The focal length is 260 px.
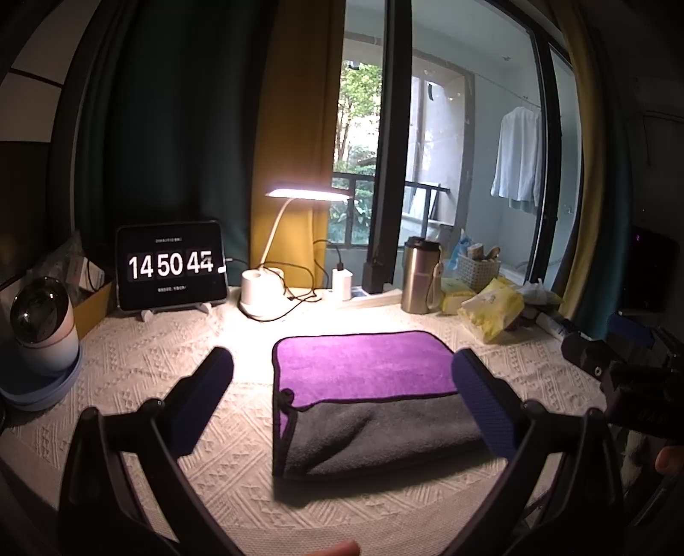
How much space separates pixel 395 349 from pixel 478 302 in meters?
0.192

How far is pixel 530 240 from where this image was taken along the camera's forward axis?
1943 millimetres

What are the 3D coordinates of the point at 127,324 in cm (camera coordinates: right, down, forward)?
(-40.6, 9.2, 37.4)

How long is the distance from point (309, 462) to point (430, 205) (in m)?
2.647

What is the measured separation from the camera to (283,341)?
42.2cm

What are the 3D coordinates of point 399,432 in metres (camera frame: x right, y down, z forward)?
(0.067, 0.172, 0.247)

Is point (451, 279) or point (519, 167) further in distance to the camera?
point (519, 167)

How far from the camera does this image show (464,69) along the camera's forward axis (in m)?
1.732

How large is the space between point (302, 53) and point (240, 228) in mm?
417

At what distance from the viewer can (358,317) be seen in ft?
1.753

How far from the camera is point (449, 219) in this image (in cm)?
234.1

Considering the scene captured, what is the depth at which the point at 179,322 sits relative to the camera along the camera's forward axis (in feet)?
1.399

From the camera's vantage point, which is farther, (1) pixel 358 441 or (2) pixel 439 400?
(2) pixel 439 400

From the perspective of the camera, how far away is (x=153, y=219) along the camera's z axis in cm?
47.7

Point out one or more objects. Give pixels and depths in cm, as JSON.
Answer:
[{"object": "lit desk lamp", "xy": [265, 291], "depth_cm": 52.1}, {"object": "tablet clock", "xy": [171, 265], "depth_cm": 46.1}, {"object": "cream tablecloth", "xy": [141, 372], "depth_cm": 27.7}]

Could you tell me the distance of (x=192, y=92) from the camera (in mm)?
391

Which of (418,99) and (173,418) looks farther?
(418,99)

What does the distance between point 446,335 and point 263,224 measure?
1.452 ft
